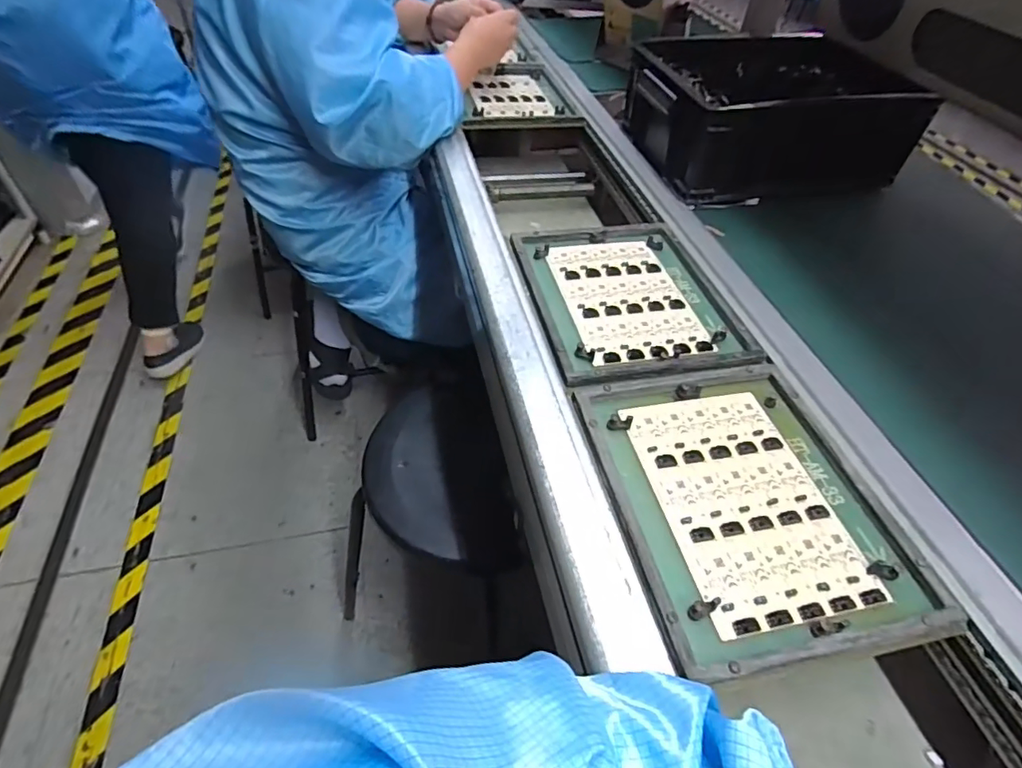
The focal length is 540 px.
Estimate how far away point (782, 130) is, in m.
0.71
